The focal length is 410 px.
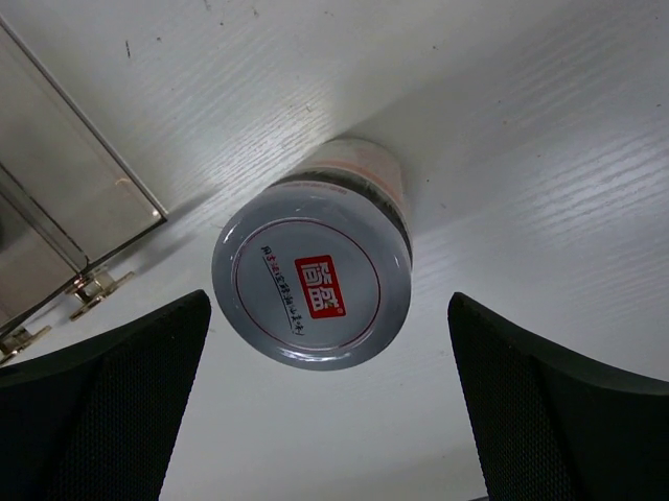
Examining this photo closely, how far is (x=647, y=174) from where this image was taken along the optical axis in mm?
180

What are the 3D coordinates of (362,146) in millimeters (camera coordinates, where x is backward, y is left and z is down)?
(-179, -8, -44)

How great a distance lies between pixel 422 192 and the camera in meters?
0.200

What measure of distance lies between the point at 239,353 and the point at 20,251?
0.502 feet

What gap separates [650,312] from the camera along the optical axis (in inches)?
8.07

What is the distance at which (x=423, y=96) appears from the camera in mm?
183

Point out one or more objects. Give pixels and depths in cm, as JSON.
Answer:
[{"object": "cap", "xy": [312, 290], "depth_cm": 12.1}]

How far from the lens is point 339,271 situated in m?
0.117

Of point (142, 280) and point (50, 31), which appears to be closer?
point (50, 31)

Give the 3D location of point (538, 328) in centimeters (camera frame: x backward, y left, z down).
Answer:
(-21.9, -10.5, 4.3)

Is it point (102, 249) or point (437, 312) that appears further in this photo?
point (102, 249)

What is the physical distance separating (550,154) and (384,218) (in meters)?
0.111

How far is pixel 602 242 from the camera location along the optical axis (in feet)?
0.641

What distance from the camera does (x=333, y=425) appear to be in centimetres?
27.3

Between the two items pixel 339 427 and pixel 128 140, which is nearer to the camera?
pixel 128 140

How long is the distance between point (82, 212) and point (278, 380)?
156mm

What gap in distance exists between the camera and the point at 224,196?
0.719ft

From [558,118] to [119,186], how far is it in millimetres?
225
